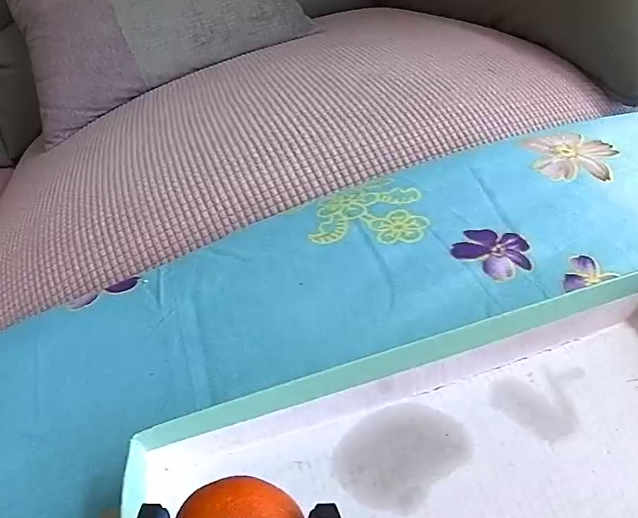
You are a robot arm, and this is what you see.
Prompt: What's the camera depth reading for the spot at pixel (52, 317)?
Response: 33.9 centimetres

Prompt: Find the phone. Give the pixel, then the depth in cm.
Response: I don't see the phone anywhere in the frame.

Prompt: Can the camera see the tray right now? True or false?
Response: true

